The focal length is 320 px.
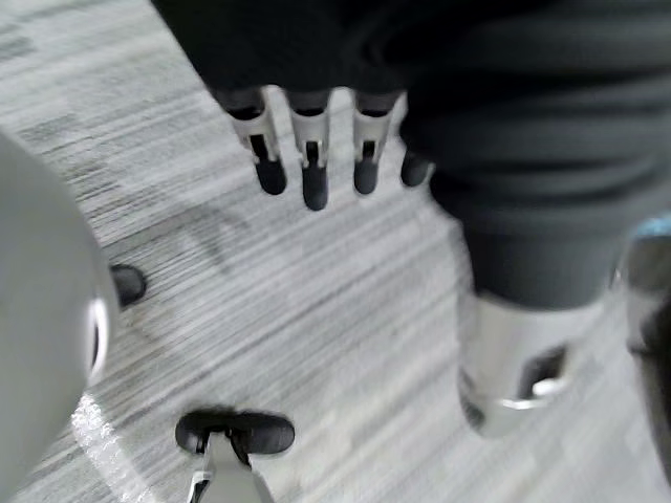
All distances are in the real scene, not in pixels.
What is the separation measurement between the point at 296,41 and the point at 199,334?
0.504 metres

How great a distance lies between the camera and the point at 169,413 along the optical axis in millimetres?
487

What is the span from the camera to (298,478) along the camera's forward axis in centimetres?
55.8

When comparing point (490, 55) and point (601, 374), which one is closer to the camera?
point (490, 55)

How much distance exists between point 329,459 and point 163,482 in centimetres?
26.9

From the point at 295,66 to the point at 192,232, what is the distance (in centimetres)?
46.8

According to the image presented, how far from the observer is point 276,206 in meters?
0.566

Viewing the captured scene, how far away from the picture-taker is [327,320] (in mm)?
594

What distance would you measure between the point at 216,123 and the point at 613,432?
1275mm

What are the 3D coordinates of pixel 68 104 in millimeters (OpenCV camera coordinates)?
(-397, -223, 454)

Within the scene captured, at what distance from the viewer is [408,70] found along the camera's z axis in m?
0.088

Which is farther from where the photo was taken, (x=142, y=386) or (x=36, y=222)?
(x=142, y=386)

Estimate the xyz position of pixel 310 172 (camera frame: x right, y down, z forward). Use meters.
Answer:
(-0.020, -0.050, 0.181)

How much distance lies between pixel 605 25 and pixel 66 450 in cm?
65.7

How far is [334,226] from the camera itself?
611 mm

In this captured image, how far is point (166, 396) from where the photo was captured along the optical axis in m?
0.486

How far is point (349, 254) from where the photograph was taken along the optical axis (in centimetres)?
62.0

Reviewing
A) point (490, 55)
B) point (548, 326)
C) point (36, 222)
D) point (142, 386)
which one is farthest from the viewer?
point (142, 386)

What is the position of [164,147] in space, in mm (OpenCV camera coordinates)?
(-284, -176, 498)

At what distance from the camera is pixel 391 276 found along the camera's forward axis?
2.145ft

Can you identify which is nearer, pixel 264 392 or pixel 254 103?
pixel 254 103

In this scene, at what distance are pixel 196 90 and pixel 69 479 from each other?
60.6 centimetres

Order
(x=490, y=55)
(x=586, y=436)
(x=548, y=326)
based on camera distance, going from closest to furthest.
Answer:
(x=490, y=55), (x=548, y=326), (x=586, y=436)
